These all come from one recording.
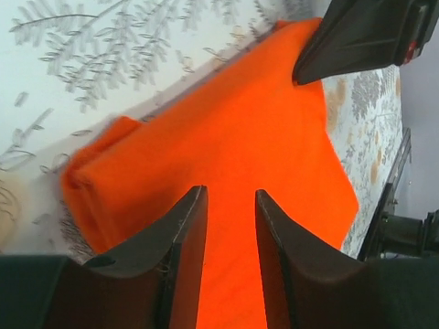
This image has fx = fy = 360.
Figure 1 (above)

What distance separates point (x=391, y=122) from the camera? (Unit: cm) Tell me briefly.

Roughly 62.6 centimetres.

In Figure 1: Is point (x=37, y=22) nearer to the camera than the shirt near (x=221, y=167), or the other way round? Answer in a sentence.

The closer one is point (x=37, y=22).

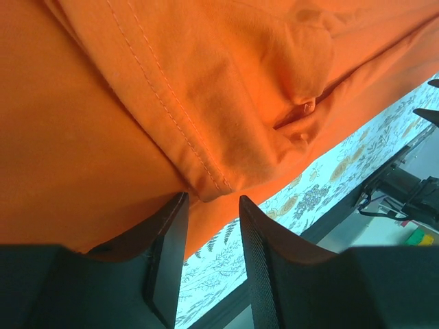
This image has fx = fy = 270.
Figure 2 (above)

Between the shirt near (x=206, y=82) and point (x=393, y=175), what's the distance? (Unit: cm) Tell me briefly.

Straight line: 57.6 centimetres.

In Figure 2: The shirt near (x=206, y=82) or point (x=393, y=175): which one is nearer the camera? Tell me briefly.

Should be the shirt near (x=206, y=82).

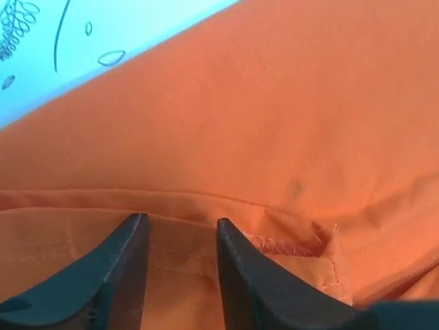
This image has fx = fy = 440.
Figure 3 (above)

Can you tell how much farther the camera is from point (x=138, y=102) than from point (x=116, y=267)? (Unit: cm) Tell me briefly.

Roughly 4.4 centimetres.

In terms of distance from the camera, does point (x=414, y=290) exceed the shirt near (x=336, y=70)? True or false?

True

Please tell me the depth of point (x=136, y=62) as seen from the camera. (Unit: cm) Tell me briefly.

Somewhere near 13.9 centimetres.

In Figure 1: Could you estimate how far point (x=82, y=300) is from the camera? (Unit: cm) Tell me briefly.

3.9 centimetres or so.

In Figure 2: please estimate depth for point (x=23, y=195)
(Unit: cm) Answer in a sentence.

It's roughly 9.6 centimetres from the lens.

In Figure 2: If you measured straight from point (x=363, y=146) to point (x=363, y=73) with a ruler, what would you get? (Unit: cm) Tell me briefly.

approx 18.2 centimetres

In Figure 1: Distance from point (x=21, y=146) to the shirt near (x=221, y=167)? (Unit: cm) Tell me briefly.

Looks like 9.8 centimetres.

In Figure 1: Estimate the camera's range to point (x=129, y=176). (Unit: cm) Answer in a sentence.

I'd estimate 14.6 centimetres.

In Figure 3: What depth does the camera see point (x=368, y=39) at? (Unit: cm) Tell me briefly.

16.4 centimetres, roughly.

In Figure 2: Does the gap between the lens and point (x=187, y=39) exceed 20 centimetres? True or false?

False

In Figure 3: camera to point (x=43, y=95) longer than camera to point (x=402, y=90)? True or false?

False

